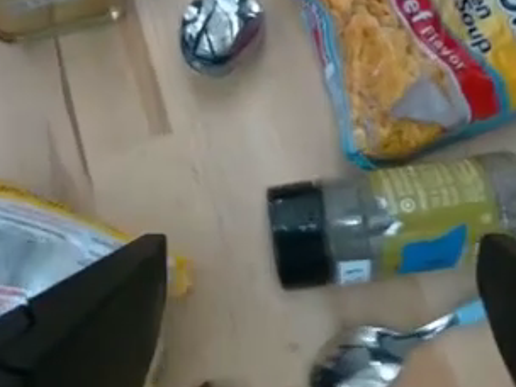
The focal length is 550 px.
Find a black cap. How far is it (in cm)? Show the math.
Location: (296, 202)
Opposite edges: (292, 183), (307, 286)
Span in pixels = sqrt((307 - 292)**2 + (286 - 183)**2) = 104 px
Real span ~ 4.1 cm
Distance from the camera = focal length * real span / span in pixels = 550 * 4.1 / 104 = 21.7 cm
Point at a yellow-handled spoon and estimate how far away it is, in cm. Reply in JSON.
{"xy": [224, 12], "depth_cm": 26.6}
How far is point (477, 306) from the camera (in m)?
0.235
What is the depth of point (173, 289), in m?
0.231
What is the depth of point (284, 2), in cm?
28.3
